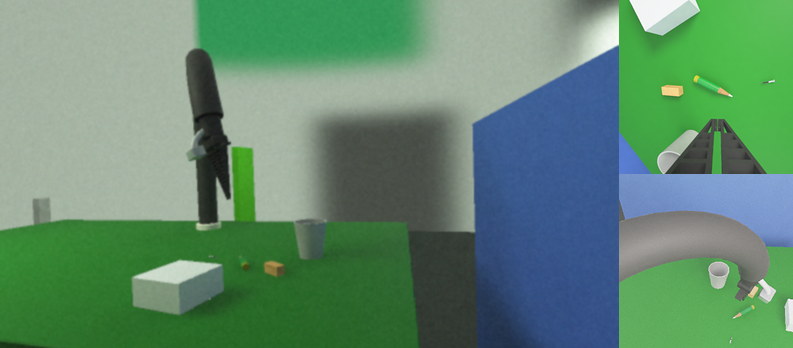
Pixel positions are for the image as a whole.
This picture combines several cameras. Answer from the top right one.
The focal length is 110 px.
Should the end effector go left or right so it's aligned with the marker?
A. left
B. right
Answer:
A
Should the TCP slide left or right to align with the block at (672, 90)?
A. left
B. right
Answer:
A
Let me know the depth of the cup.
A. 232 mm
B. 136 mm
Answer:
A
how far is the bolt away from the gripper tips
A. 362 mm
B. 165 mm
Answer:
B
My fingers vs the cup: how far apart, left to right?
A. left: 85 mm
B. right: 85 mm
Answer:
A
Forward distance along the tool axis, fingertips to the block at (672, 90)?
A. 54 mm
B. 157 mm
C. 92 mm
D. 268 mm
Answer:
B
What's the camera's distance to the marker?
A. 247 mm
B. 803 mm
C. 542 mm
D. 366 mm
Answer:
A
